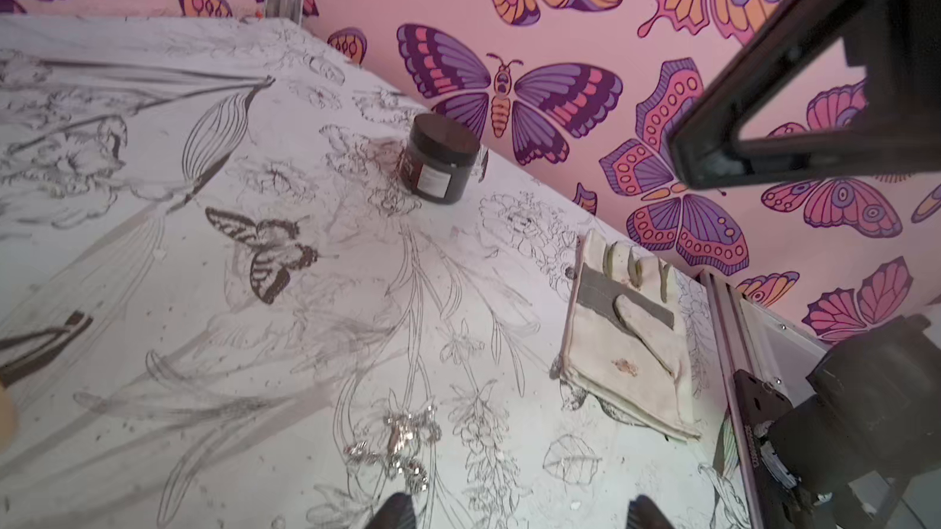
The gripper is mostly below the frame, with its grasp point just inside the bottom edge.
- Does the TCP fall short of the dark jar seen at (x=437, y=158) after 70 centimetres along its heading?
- No.
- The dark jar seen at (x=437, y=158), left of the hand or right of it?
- Left.
